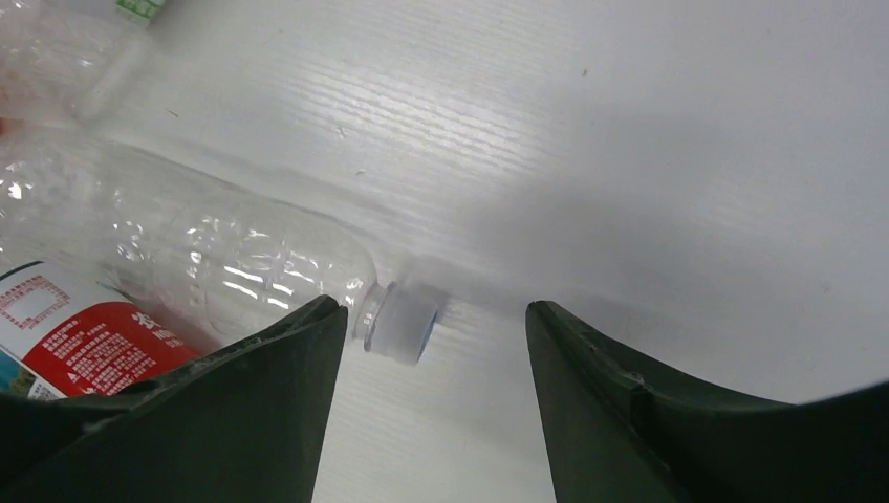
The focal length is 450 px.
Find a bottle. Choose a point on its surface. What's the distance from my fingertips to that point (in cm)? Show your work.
Where the fingertips would meet: pixel (433, 305), depth ≈ 14.9 cm
Bottle: pixel (211, 250), depth ≈ 24.7 cm
Forward = object depth - fingertip depth = 24.7 - 14.9 = 9.8 cm
Right of the fingertips ≈ -12.4 cm
Down from the fingertips ≈ -1.7 cm
Distance = √(forward² + right² + down²) = √(9.8² + (-12.4)² + (-1.7)²) = 15.9 cm
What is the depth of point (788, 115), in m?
0.20
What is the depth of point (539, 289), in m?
0.22
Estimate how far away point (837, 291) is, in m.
0.20
